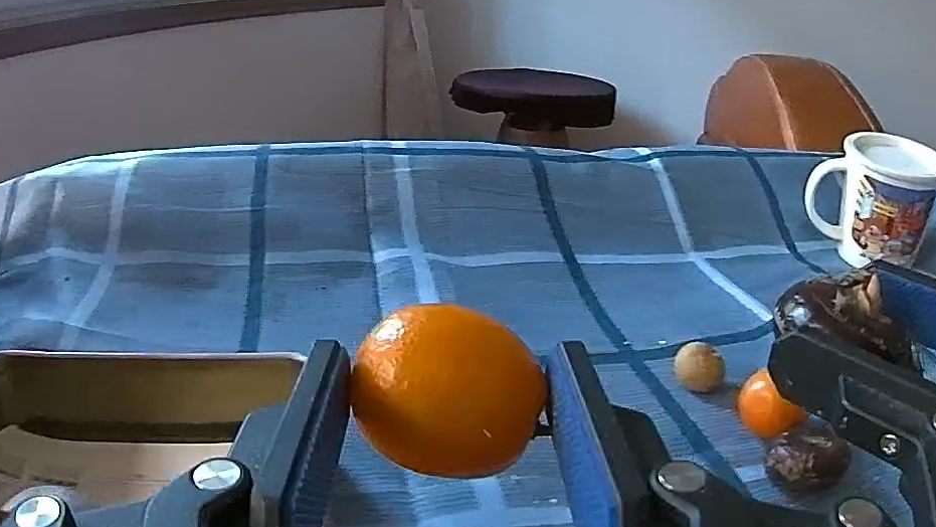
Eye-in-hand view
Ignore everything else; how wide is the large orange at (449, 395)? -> around 3.7 centimeters
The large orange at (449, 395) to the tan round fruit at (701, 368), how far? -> around 22.2 centimeters
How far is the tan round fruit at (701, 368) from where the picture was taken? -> around 28.2 centimeters
